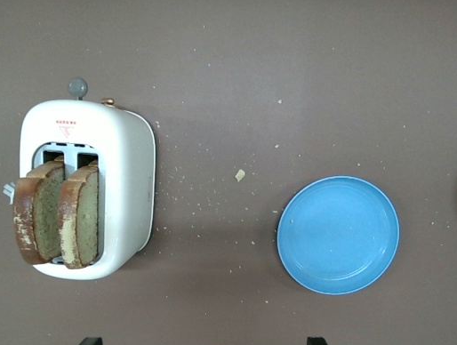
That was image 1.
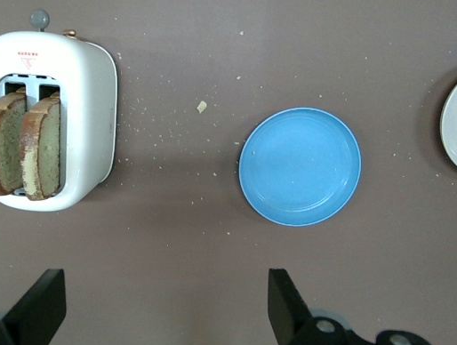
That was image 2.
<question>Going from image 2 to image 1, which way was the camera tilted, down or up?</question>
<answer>up</answer>
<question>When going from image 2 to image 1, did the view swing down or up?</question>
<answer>up</answer>
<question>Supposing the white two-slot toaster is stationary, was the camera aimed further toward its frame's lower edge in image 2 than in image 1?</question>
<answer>yes</answer>
